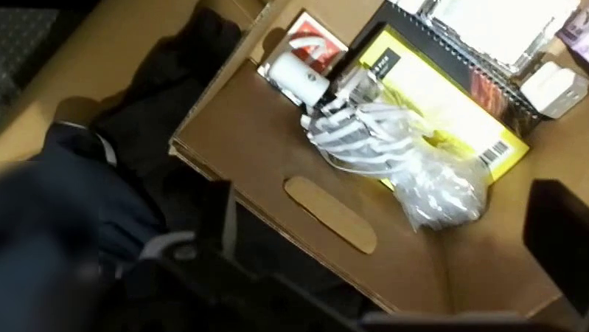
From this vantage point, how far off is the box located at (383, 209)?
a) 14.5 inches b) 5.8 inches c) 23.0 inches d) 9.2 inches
c) 23.0 inches
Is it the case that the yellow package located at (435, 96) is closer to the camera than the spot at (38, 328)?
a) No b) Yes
a) No
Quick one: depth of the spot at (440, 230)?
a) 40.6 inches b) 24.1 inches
b) 24.1 inches
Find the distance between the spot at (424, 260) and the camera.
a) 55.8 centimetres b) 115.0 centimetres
a) 55.8 centimetres
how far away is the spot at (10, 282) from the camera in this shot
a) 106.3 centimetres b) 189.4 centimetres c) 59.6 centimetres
c) 59.6 centimetres
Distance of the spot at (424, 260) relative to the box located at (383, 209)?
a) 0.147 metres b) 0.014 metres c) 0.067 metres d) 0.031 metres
c) 0.067 metres
